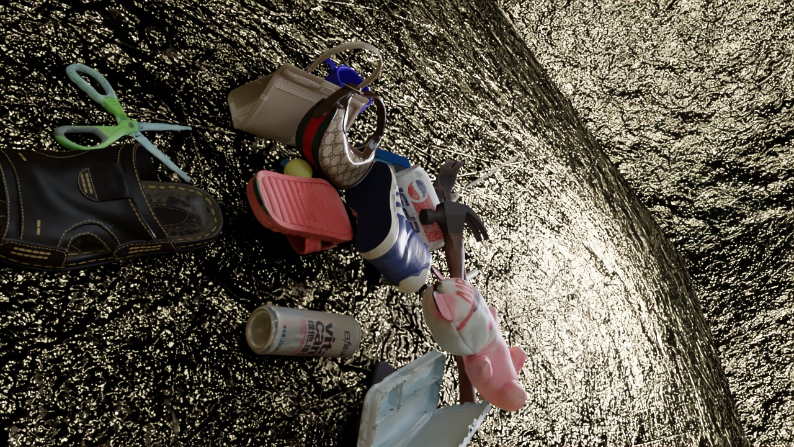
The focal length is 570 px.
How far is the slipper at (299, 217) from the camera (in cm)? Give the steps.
Edges: (252, 211), (347, 212)
True size parallel to the image plane: about 12.4 cm
Size in pixels = sqrt((347 - 252)^2 + (212 - 211)^2) = 95 px
Distance from the camera = focal length * true size / size in pixels = 570 * 12.4 / 95 = 74.4 cm
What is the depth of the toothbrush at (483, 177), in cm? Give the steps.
Edges: (451, 200), (519, 155)
True size parallel to the image plane: about 16.1 cm
Size in pixels = sqrt((519 - 451)^2 + (200 - 155)^2) = 82 px
Distance from the camera = focal length * true size / size in pixels = 570 * 16.1 / 82 = 111.9 cm
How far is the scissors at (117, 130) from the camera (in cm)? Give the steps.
Edges: (55, 139), (190, 177)
True size parallel to the image plane: about 15.6 cm
Size in pixels = sqrt((190 - 55)^2 + (177 - 139)^2) = 140 px
Distance from the camera = focal length * true size / size in pixels = 570 * 15.6 / 140 = 63.5 cm
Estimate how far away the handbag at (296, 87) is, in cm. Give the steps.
Edges: (231, 119), (382, 65)
True size parallel to the image plane: about 22.7 cm
Size in pixels = sqrt((382 - 231)^2 + (119 - 65)^2) = 160 px
Distance from the camera = focal length * true size / size in pixels = 570 * 22.7 / 160 = 80.9 cm
